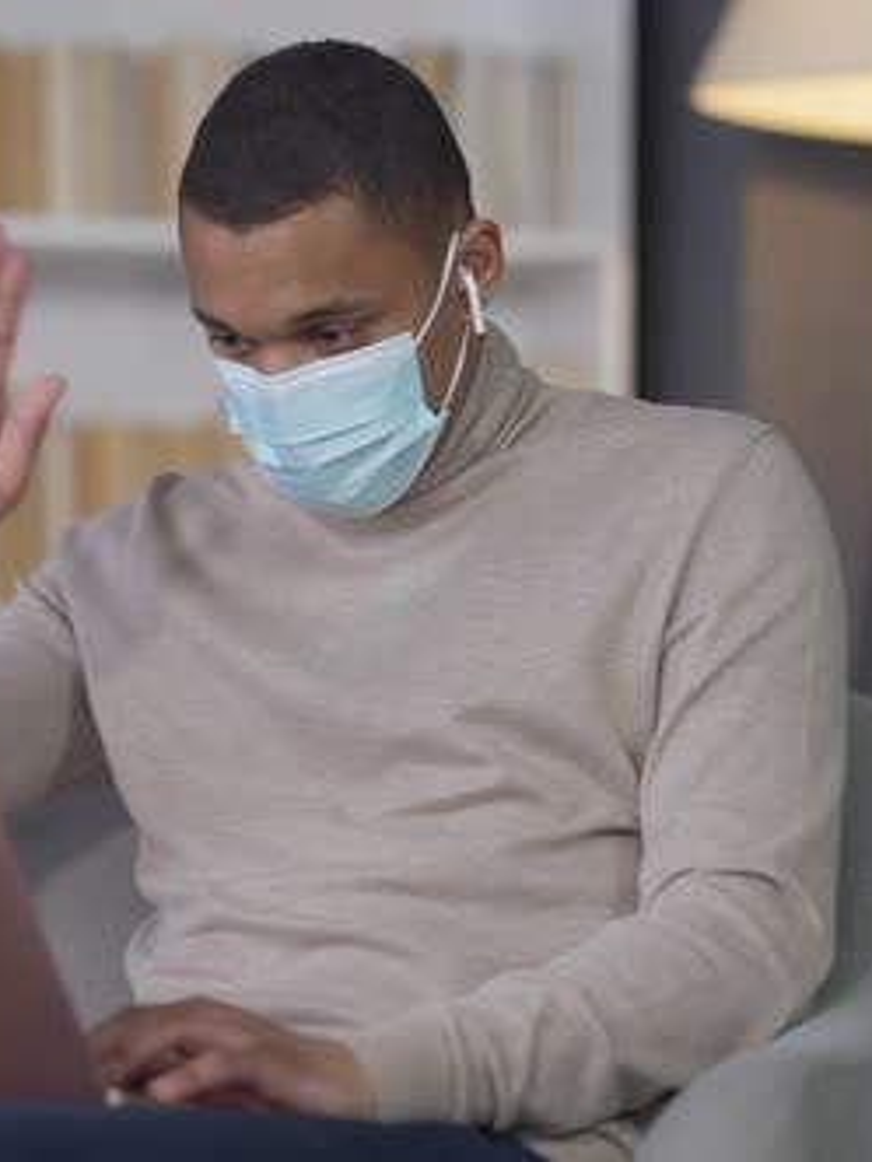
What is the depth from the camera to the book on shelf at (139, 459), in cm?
396.1
